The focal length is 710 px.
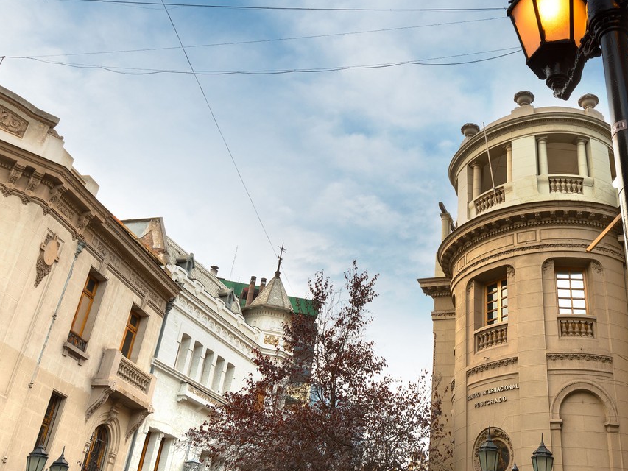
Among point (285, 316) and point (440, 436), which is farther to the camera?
point (285, 316)

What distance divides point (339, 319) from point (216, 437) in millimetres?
6608

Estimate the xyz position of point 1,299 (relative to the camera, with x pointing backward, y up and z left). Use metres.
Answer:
(-20.63, -1.62, 8.11)

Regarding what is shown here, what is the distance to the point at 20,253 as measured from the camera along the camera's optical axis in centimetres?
2126

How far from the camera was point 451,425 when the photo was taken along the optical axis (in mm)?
22580

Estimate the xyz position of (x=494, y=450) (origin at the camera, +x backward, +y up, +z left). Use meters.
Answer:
(-14.39, -4.39, -3.73)

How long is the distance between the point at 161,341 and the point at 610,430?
17.6 meters

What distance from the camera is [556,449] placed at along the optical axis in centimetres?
1879

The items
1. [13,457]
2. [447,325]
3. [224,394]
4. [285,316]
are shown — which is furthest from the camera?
[285,316]

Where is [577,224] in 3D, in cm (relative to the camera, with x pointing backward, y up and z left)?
(-2114, 33, -826)

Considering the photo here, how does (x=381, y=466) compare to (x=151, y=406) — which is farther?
(x=151, y=406)

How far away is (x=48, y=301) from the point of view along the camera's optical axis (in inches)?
881

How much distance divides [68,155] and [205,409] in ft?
43.9

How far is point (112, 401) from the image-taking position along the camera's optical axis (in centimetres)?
2580

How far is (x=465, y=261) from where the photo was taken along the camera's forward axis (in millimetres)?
23460

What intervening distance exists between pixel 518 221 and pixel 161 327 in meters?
15.0

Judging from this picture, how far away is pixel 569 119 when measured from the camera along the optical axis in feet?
75.8

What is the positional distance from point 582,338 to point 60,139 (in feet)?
55.2

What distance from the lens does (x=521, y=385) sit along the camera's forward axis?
65.4 ft

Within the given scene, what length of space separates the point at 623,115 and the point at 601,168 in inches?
804

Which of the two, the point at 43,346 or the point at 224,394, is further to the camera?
the point at 224,394

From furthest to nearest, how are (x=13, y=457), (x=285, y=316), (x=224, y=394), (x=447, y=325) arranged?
(x=285, y=316)
(x=224, y=394)
(x=447, y=325)
(x=13, y=457)

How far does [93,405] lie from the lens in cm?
2487
